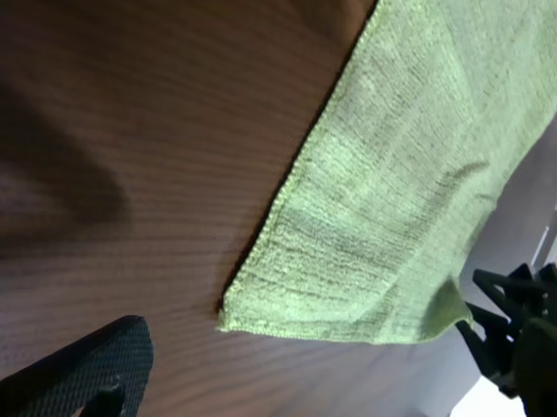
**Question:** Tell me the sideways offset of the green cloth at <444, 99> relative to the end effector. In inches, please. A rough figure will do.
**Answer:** right: 3 in

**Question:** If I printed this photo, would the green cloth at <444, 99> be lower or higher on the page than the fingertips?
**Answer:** higher

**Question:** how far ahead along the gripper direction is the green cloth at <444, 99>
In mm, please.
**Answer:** approx. 184 mm

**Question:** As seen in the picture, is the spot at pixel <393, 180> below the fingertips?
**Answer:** no

